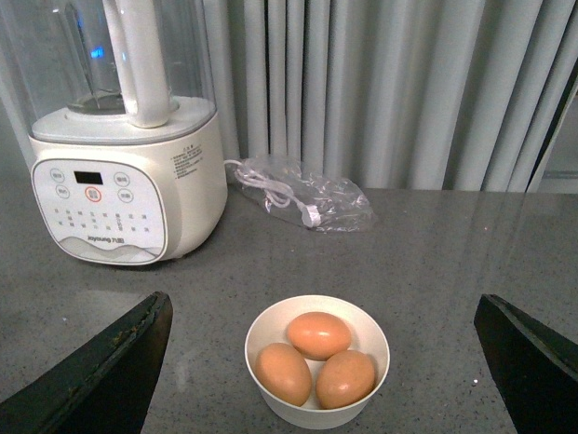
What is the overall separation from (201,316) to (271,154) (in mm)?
346

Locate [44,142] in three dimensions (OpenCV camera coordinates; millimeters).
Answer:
(-258, -78, 386)

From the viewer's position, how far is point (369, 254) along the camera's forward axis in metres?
0.495

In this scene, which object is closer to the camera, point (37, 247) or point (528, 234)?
point (37, 247)

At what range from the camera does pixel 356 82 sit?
23.66 inches

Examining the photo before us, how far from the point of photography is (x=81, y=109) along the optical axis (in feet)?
1.408

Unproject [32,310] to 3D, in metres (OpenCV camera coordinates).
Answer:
(-0.282, 0.103, 0.400)

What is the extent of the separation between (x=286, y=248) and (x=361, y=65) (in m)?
0.319

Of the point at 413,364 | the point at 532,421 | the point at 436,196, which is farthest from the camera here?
the point at 436,196

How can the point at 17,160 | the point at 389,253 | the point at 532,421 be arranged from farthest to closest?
the point at 17,160 → the point at 389,253 → the point at 532,421

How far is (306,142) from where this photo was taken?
0.642 metres

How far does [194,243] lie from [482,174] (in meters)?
0.519

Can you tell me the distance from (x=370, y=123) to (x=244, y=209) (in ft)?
0.857

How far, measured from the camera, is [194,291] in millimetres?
429

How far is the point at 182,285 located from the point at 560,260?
0.491 m

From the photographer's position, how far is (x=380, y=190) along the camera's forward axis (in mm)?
665

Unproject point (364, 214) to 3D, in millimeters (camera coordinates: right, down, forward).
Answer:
(110, -3, 545)

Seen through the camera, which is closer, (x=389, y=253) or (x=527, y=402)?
(x=527, y=402)

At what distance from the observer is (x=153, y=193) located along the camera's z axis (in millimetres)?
388

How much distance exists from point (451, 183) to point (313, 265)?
1.237 feet

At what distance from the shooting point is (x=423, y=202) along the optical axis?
0.628 m

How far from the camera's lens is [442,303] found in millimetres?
416

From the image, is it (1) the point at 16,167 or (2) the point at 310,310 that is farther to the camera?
(1) the point at 16,167
